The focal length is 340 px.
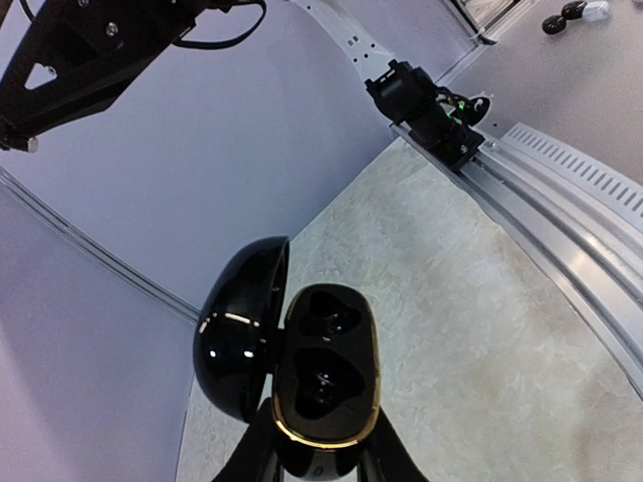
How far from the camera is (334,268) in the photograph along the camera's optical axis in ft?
1.82

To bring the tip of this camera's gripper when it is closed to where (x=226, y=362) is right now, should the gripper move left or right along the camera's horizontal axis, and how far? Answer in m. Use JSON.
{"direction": "left", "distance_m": 0.019}

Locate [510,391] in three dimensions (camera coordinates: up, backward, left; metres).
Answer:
(-0.124, -0.225, -0.153)

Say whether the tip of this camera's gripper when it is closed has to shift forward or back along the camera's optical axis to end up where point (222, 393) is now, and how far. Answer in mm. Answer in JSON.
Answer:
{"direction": "back", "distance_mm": 29}

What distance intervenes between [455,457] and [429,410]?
55mm

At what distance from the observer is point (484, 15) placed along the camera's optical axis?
69.6cm

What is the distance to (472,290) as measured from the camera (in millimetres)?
317

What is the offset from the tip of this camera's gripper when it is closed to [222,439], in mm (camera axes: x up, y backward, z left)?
(-288, -398, 162)

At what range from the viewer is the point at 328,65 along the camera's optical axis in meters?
0.64

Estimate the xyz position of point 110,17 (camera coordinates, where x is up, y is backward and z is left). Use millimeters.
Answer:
(99, -113, 95)

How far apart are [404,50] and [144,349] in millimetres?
912

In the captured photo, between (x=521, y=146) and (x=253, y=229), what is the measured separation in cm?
62.4

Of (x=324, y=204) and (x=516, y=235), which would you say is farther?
(x=324, y=204)

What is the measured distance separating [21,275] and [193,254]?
45.2 cm

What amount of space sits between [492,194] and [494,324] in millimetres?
167

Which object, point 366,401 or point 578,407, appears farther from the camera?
point 578,407

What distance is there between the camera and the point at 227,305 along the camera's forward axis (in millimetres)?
70

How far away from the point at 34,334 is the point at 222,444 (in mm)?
461

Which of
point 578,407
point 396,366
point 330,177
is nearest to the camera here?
point 578,407

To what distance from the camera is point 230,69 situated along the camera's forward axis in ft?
2.06

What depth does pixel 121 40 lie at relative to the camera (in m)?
0.12

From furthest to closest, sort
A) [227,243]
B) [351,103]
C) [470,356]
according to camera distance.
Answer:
[227,243] → [351,103] → [470,356]

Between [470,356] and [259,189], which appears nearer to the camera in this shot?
[470,356]

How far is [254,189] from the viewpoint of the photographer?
77.2 centimetres

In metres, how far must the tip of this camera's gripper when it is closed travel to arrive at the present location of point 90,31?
0.18

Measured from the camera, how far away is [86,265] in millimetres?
763

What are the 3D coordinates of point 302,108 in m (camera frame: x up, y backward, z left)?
(0.267, -0.685, 0.033)
